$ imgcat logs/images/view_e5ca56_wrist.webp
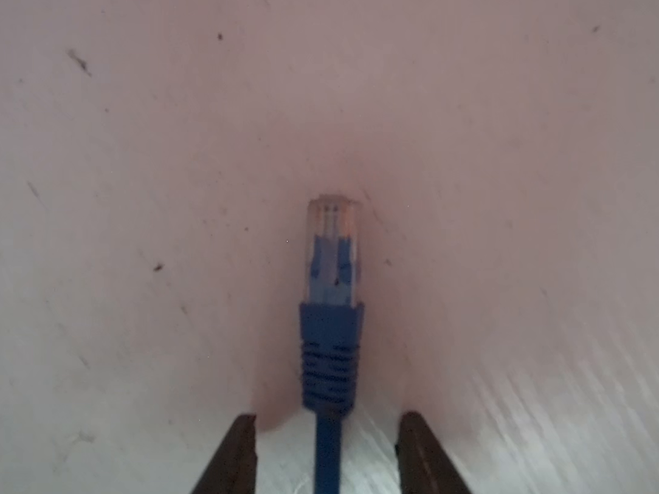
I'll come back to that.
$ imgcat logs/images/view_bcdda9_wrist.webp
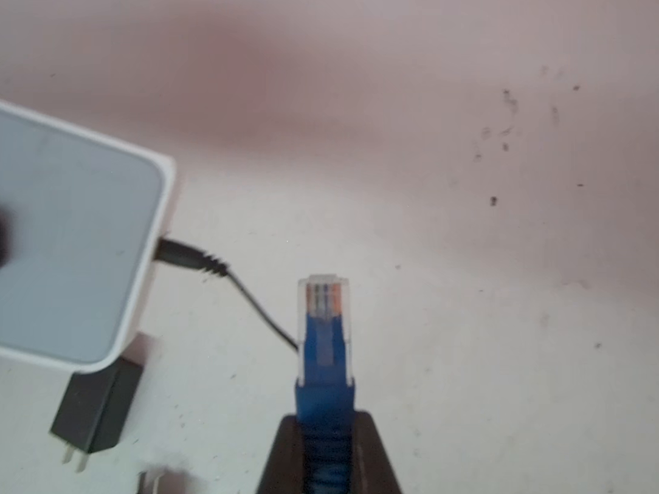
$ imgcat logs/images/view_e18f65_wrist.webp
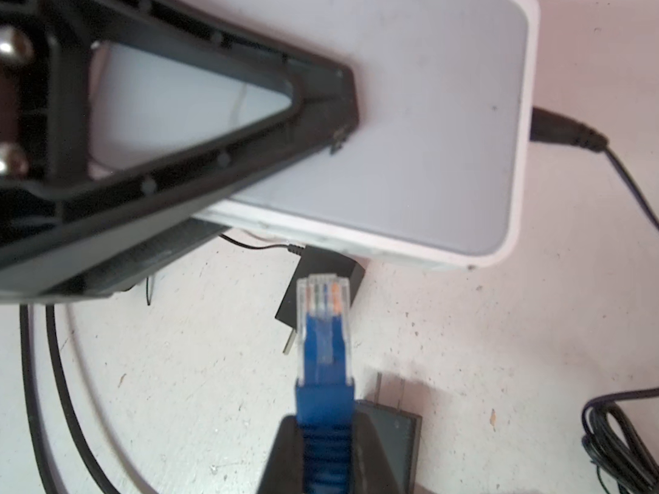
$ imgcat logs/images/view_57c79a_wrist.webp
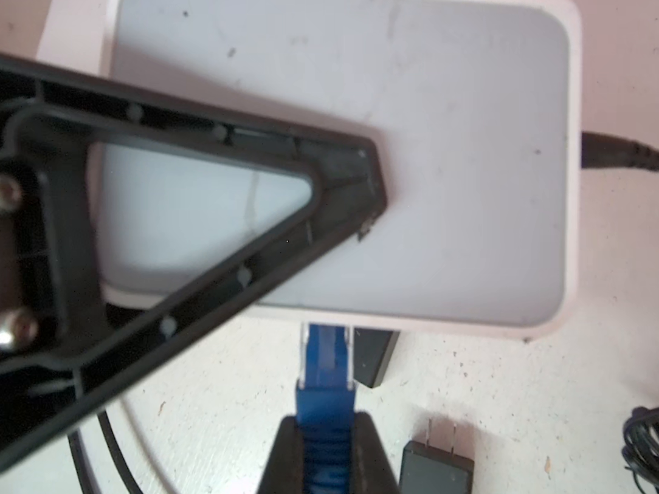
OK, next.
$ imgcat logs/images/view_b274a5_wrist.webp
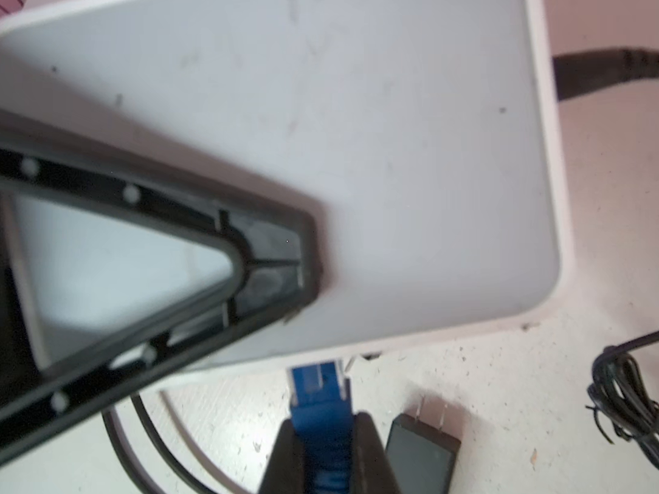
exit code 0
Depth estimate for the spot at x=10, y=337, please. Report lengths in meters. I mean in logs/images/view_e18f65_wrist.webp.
~0.351m.
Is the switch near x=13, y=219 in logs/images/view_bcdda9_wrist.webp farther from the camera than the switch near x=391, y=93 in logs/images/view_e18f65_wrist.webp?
Yes.
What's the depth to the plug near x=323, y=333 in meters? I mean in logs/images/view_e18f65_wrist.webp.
~0.094m.
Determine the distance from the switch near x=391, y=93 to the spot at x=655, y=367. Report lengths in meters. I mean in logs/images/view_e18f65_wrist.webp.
~0.197m.
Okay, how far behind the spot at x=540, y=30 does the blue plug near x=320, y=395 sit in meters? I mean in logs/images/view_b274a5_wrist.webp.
~0.022m.
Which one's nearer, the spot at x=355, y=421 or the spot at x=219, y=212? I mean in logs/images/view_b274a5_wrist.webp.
The spot at x=219, y=212.
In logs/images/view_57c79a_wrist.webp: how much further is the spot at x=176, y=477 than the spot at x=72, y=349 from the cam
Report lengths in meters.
~0.218m.
